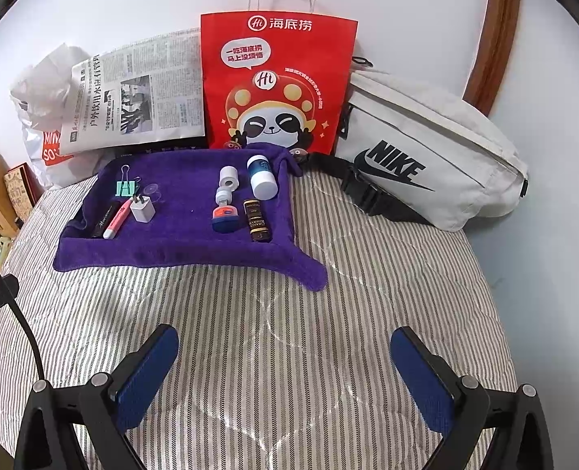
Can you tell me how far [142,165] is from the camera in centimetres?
38.7

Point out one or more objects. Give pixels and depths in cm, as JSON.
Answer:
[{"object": "dark gold-lettered tube", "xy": [256, 219], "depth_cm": 32.6}, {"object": "pink marker", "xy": [117, 221], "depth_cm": 30.5}, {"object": "blue-and-white bottle", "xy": [262, 177], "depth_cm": 34.8}, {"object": "red paper bag", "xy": [275, 81], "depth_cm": 33.8}, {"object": "purple towel", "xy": [182, 255], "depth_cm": 27.1}, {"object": "white Nike waist bag", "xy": [429, 149], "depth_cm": 31.2}]

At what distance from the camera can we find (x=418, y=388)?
74 millimetres

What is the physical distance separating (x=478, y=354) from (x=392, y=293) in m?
0.158

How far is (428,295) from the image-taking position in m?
0.287

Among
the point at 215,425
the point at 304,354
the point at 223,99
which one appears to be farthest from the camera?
the point at 223,99

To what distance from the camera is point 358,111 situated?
14.36 inches

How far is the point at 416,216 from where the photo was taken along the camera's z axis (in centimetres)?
36.8

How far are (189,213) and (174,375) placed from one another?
22.1cm

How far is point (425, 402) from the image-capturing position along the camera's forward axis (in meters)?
0.067

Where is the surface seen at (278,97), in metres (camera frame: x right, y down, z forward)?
(-0.016, -0.220, 0.355)

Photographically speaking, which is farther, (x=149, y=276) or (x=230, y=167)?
(x=230, y=167)

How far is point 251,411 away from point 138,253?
0.220m

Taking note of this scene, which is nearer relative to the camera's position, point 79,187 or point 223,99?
point 223,99

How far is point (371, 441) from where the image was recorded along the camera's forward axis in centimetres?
17.0

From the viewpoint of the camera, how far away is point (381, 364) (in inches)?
8.90

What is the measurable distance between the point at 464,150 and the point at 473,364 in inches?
11.42

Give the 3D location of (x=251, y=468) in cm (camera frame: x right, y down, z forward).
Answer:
(-3.4, 20.7, 14.8)
